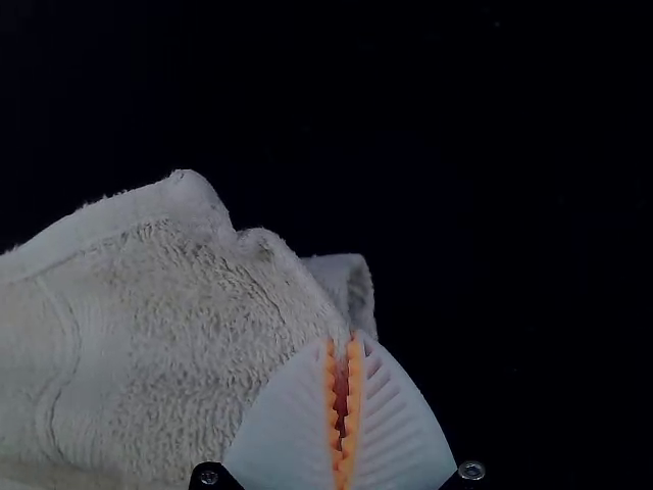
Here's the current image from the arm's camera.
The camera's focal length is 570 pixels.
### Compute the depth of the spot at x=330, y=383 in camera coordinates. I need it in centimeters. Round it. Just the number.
11

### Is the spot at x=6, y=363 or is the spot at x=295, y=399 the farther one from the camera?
spot at x=6, y=363

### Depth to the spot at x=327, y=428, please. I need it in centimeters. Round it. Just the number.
10

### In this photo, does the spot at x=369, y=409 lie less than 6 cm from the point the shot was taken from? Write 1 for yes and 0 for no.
0

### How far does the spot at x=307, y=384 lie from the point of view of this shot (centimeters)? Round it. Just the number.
11

